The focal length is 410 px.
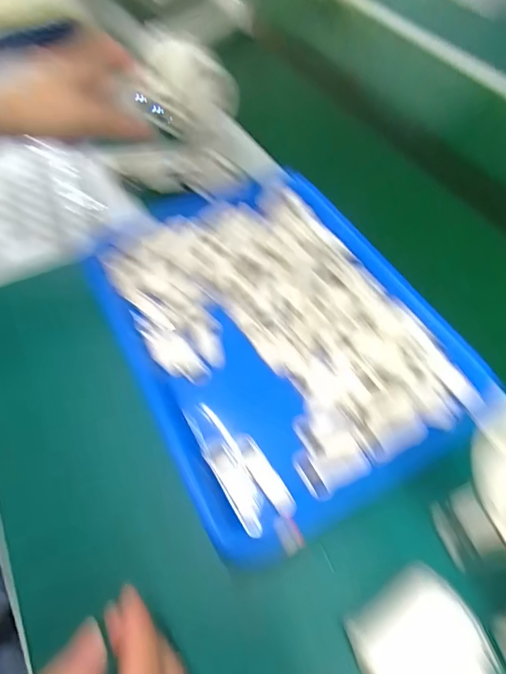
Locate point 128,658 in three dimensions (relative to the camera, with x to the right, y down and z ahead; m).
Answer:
(-0.061, 0.160, 0.202)

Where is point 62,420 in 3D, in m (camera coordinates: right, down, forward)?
(-0.273, 0.123, 0.614)

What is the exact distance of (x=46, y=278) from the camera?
457 mm

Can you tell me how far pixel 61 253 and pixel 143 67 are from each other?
0.665 ft

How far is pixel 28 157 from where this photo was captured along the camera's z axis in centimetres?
51.3

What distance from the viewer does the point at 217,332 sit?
384mm

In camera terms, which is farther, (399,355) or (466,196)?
(466,196)

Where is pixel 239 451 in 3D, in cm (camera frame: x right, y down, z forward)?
(-0.9, 8.9, 31.3)

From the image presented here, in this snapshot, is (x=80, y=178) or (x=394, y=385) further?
(x=80, y=178)

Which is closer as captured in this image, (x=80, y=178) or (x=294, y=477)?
(x=294, y=477)

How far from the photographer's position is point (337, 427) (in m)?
0.315

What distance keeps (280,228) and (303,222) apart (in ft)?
0.086

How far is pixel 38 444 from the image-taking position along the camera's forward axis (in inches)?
24.36

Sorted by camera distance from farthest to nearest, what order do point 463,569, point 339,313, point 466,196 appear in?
point 466,196
point 339,313
point 463,569

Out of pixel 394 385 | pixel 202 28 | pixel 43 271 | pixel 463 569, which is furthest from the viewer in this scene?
pixel 202 28

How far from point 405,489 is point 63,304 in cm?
41.8

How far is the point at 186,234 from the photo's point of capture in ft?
1.418

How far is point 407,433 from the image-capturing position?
11.97 inches

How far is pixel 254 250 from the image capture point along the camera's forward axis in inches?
16.34

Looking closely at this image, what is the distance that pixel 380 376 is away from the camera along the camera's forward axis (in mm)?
329

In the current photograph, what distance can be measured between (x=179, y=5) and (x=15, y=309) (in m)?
0.676

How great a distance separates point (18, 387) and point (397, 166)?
30.09 inches

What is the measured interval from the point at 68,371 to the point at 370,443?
0.434 m
